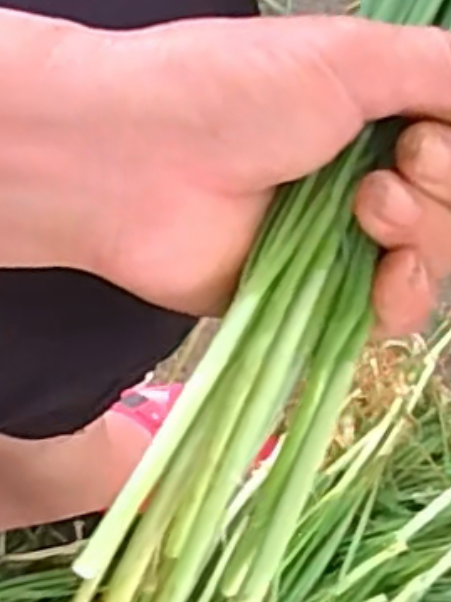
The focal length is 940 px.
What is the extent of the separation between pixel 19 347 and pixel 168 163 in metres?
0.093

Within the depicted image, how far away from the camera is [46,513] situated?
591mm

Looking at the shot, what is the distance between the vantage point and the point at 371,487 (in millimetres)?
653

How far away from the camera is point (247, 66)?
0.630 feet

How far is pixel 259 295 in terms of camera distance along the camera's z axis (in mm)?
213

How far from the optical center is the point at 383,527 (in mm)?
651

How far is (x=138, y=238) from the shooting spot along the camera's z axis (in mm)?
204

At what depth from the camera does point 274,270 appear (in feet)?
0.705

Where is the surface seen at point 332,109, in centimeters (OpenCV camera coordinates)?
(2.3, -4.1, 19.8)

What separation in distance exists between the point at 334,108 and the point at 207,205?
3.5 centimetres

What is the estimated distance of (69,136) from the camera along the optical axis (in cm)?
19.2

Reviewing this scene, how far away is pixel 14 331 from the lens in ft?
0.835

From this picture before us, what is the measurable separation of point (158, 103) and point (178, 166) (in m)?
0.014

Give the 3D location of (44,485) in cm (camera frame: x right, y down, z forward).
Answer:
(-10.9, 11.0, 57.4)

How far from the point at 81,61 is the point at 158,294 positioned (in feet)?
0.184

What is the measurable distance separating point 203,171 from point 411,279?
0.056m

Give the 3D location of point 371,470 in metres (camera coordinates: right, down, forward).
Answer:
(0.100, 0.115, 0.650)
